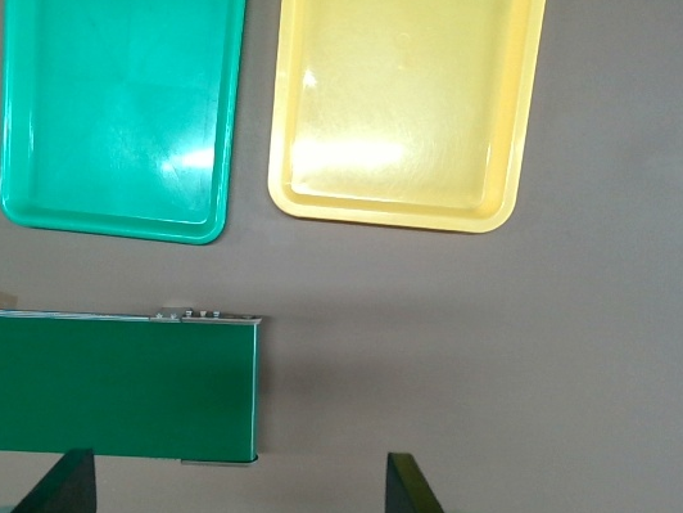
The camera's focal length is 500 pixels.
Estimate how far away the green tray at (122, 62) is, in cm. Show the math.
Physical size ≈ 25.2 cm
Edge pixels: (3, 100), (234, 109)
Size in pixels = √((234 - 3)² + (109 - 100)²) = 231 px
Depth = focal length × physical size / size in pixels = 500 × 25.2 / 231 = 54.5 cm
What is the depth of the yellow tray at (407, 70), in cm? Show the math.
Physical size ≈ 26.4 cm
Edge pixels: (276, 83), (527, 104)
Size in pixels = √((527 - 276)² + (104 - 83)²) = 252 px
Depth = focal length × physical size / size in pixels = 500 × 26.4 / 252 = 52.4 cm
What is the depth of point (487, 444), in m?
0.588
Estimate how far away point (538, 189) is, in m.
0.548
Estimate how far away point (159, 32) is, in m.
0.540
